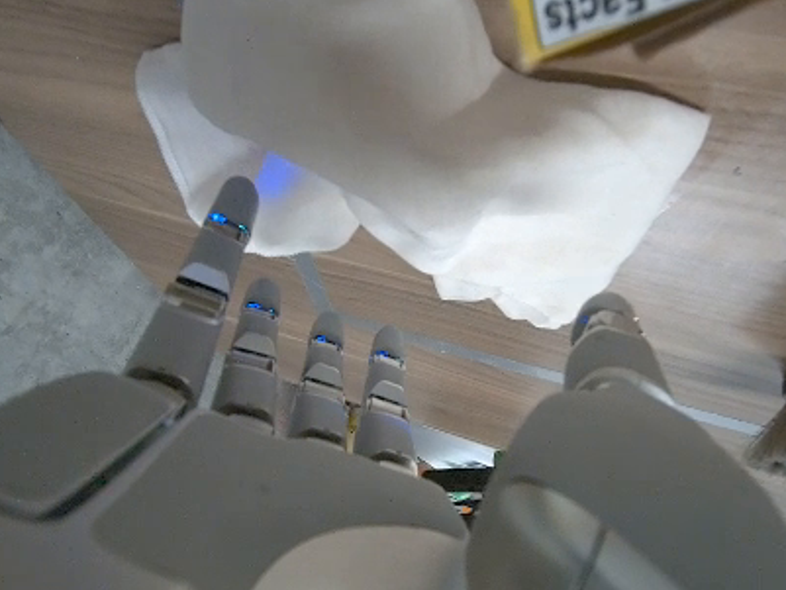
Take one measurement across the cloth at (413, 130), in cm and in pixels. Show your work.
Actual size ≈ 24.4 cm
Opposite edges: (142, 60), (668, 196)
Size in pixels = √((668 - 142)² + (196 - 60)²) = 543 px
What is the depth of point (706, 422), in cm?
35.2
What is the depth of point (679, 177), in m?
0.171
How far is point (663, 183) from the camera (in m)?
0.170
